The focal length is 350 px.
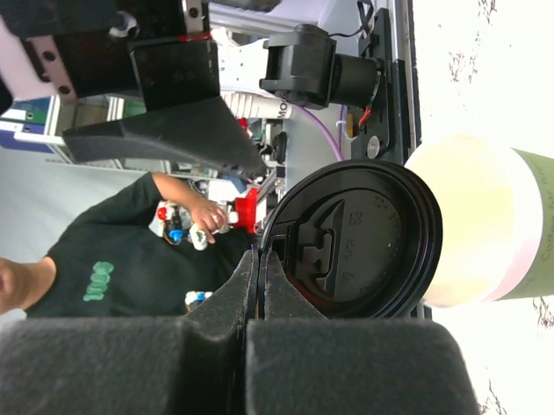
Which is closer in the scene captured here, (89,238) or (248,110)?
(248,110)

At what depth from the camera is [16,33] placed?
0.160m

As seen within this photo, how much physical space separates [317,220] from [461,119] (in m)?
0.232

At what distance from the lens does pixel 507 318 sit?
0.821ft

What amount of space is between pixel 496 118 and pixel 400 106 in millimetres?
144

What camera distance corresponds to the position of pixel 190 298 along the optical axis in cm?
106.5

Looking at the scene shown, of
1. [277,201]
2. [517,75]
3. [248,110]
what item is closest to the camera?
[517,75]

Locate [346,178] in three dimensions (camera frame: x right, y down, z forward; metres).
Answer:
(0.030, -0.012, 0.149)

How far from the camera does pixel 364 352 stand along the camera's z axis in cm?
3.2

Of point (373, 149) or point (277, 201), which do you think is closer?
point (373, 149)

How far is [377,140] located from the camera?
1.453 ft

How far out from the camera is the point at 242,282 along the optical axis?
10.3 cm

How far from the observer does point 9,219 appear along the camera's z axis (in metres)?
2.083

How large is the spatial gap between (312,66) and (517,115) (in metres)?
0.224

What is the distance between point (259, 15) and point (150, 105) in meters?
0.586

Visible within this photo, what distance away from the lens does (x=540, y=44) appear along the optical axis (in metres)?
0.242

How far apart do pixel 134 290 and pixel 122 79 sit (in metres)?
0.972

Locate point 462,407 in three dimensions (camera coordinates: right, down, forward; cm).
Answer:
(1.6, 1.7, 2.9)

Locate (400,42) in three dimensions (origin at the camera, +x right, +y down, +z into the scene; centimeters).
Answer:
(15.2, -20.2, 42.0)

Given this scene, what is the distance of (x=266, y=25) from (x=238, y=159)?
0.623 meters

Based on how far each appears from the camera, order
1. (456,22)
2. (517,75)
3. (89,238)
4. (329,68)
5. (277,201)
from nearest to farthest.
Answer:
(517,75) → (456,22) → (329,68) → (277,201) → (89,238)

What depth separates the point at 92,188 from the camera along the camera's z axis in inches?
85.89

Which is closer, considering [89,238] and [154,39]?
[154,39]
